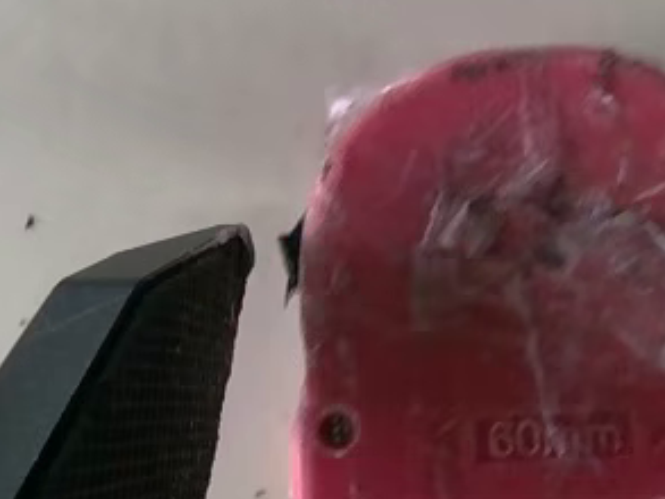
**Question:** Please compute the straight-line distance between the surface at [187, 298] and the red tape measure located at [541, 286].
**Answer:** 36 millimetres

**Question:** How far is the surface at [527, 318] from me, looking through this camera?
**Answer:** 94 millimetres

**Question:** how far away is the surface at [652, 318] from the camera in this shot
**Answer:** 92 millimetres

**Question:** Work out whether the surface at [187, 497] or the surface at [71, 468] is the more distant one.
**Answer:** The surface at [187, 497]

